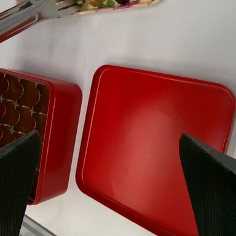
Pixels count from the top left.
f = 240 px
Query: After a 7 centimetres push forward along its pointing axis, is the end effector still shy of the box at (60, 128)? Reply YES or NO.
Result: YES
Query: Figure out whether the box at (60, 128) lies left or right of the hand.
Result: left
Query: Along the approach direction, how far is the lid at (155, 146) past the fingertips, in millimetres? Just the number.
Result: 70
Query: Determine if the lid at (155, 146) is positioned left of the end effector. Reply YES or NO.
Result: NO
